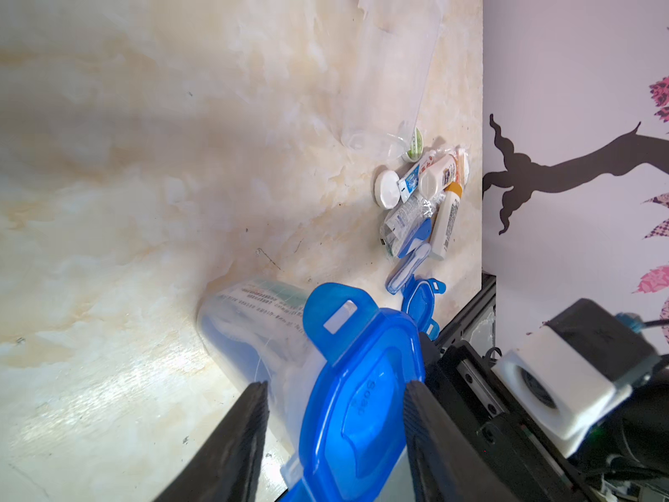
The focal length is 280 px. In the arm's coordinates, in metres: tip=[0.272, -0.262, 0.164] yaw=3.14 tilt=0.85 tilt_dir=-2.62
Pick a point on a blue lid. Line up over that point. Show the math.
Blue lid: at (364, 337)
Going straight down, the gripper lands at: (185, 301)
Offset right in the image ≈ 0.027 m
Offset up in the image ≈ 0.010 m (measured parallel to the ground, though from here the point appears below the landing spot)
Image right, in the arm's axes = (cos(yaw), sin(yaw)) = (cos(3.14), sin(3.14)) = (-1.000, 0.002)
Image up, in the arm's axes = (-sin(yaw), cos(yaw)) = (-0.002, -1.000)
Move = offset right × image right + offset up × image up = 0.027 × (-1.000, 0.002) + 0.010 × (-0.002, -1.000) = (-0.027, -0.010) m
New position = tip + move = (0.272, -0.262) + (-0.027, -0.010) = (0.245, -0.272) m
Length of the move = √((-0.027)² + (-0.010)²) = 0.029 m
Lined up already (within 0.02 m)? 0.029 ≥ 0.02, so no
